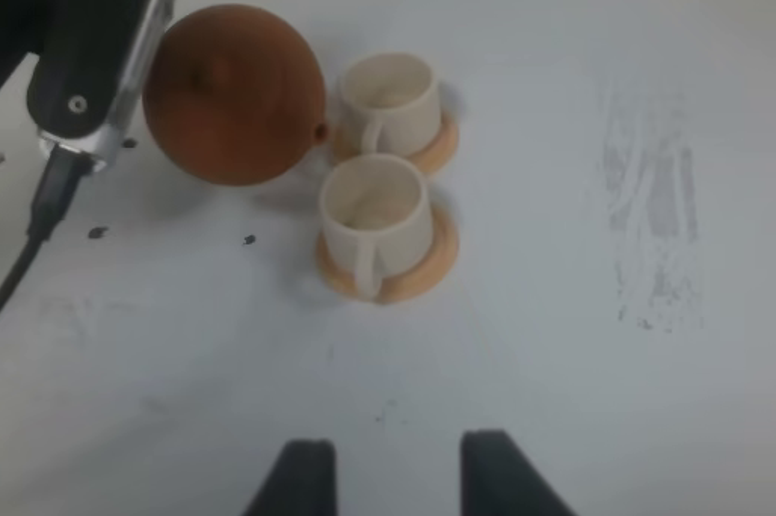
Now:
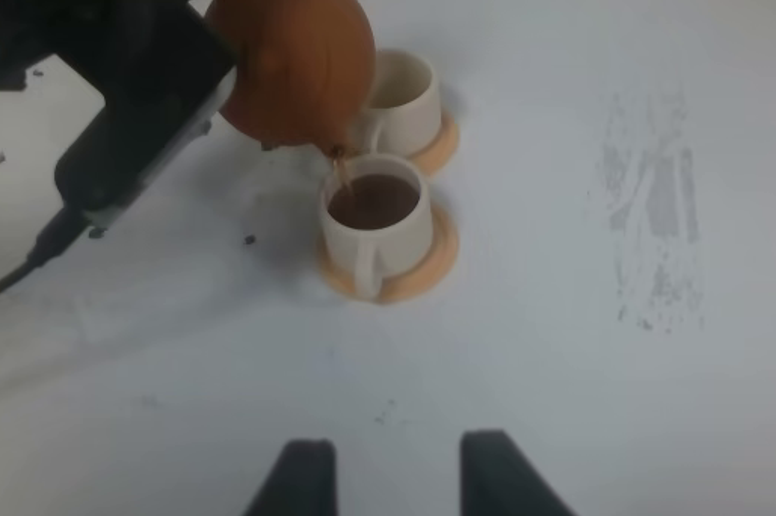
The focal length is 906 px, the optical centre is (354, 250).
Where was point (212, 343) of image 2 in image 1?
[211, 343]
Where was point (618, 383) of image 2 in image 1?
[617, 383]
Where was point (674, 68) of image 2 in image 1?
[673, 69]
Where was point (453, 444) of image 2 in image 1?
[454, 444]
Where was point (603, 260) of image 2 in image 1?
[602, 260]
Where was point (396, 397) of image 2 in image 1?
[396, 397]
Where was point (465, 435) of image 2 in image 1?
[466, 435]
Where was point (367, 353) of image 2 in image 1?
[367, 353]
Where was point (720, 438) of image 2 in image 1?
[720, 438]
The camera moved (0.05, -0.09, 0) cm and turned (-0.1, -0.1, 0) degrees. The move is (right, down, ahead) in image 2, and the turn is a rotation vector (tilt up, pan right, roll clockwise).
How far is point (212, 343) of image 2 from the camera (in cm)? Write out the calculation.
Same point in image 1: (211, 343)
Lens distortion: small
With the camera's turn undone = (211, 343) rotated by (0.1, 0.1, 0) degrees = (213, 341)
Parallax in y = 341 − 343 = -2 px, too small to triangulate
Depth by eye ≈ 44.3 cm
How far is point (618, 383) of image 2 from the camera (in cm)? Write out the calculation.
Same point in image 1: (617, 383)
Lens distortion: small
With the camera's turn undone = (617, 383) rotated by (0.1, 0.1, 0) degrees = (619, 381)
Parallax in y = 381 − 383 = -2 px, too small to triangulate
Depth by eye ≈ 40.3 cm
